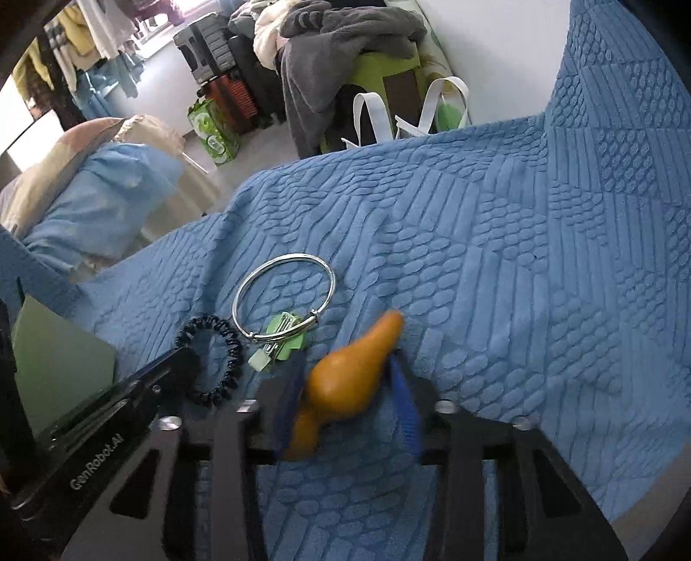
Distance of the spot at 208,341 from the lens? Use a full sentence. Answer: The spot at 208,341 appears at a camera distance of 0.153 m.
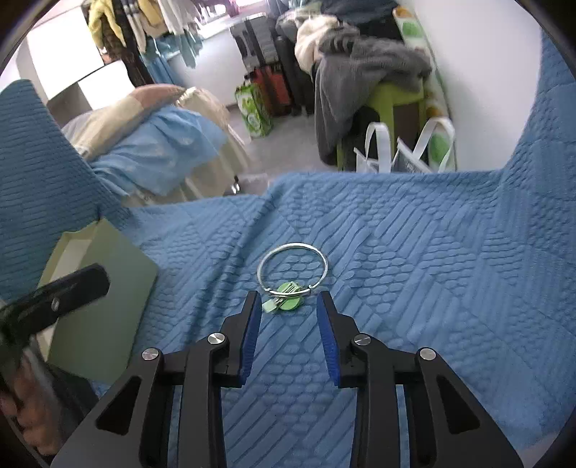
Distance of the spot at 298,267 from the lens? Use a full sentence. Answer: The spot at 298,267 appears at a camera distance of 0.213 m.
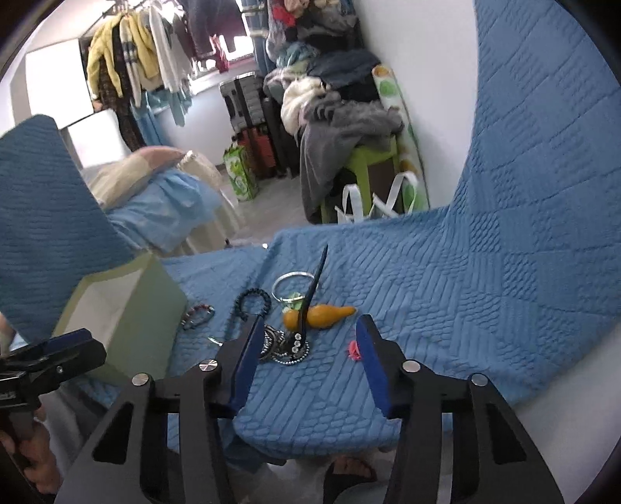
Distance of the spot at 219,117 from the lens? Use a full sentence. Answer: The spot at 219,117 appears at a camera distance of 1.877 m.
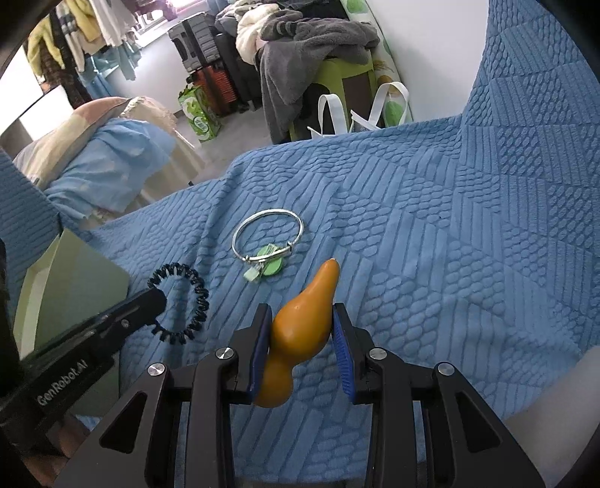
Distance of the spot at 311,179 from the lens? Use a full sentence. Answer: The spot at 311,179 appears at a camera distance of 0.239 m.
